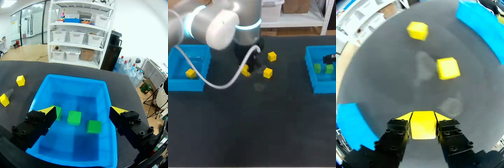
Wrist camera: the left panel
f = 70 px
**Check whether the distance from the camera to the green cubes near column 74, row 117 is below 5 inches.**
Nope.

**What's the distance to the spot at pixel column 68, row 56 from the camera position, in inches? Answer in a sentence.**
The depth of the spot at pixel column 68, row 56 is 54.2 inches.

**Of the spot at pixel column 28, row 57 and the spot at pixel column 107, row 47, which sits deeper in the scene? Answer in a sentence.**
Comparing the spot at pixel column 107, row 47 and the spot at pixel column 28, row 57, the more distant object is the spot at pixel column 28, row 57.

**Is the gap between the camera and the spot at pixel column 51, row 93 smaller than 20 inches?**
Yep.

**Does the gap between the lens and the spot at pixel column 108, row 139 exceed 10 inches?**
Nope.

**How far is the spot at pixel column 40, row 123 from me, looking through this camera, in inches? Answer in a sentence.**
The spot at pixel column 40, row 123 has a depth from the camera of 2.5 inches.

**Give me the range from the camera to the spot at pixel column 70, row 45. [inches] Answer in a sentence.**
The distance from the camera to the spot at pixel column 70, row 45 is 47.7 inches.

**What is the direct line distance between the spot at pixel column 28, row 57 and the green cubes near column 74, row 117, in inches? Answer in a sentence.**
The distance of the spot at pixel column 28, row 57 from the green cubes near column 74, row 117 is about 100.1 inches.

